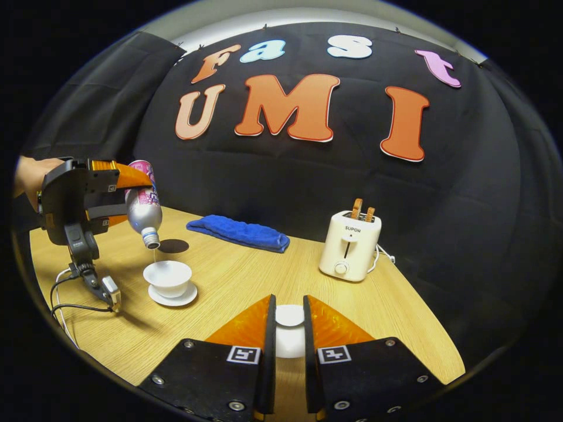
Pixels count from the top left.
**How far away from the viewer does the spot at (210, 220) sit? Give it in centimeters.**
68.8

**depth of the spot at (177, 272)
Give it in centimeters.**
27.6

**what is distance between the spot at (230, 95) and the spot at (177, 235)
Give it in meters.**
0.680

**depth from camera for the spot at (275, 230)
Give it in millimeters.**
702

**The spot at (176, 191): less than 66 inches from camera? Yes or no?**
yes

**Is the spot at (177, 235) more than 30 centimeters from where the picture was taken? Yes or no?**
yes

